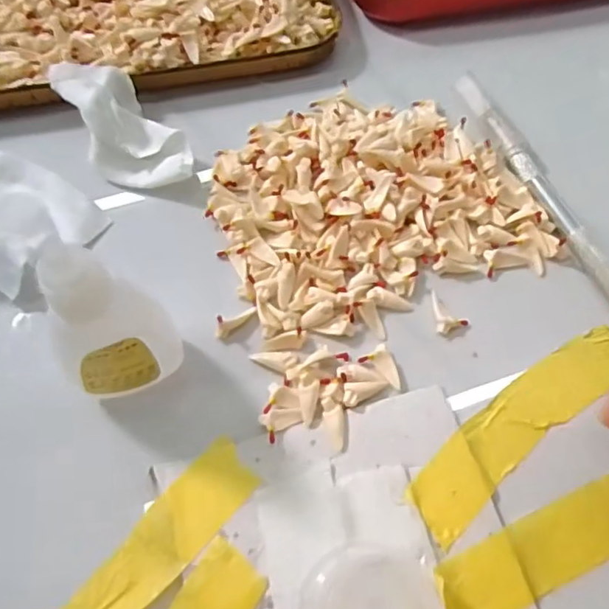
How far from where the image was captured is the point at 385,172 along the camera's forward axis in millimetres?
215

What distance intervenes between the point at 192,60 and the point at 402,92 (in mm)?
91

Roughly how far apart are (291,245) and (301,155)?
0.124 feet

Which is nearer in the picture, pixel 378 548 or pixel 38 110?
pixel 378 548

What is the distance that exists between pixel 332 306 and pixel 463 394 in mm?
52

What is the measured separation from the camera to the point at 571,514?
0.563 ft

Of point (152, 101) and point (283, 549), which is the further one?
point (152, 101)

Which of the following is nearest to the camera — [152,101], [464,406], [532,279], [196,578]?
[196,578]

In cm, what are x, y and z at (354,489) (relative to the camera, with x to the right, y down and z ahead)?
(1.5, 5.5, 17.0)

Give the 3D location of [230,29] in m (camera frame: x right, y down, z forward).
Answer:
(-0.033, -0.121, 0.256)

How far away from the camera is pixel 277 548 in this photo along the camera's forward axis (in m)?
0.16

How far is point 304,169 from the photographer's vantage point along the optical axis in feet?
0.72

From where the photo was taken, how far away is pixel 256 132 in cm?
23.5

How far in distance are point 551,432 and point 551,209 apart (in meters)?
0.09

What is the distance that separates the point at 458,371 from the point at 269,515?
0.08m

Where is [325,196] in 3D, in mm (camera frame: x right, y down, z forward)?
(8, -41, 216)

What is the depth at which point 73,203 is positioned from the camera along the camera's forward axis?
0.22 meters

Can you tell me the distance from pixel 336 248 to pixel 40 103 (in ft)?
0.47

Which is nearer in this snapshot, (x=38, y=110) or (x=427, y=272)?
(x=427, y=272)

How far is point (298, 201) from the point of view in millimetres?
212

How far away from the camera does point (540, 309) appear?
0.669 feet

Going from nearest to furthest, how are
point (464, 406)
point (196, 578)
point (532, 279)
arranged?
1. point (196, 578)
2. point (464, 406)
3. point (532, 279)

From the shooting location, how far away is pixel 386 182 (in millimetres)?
213
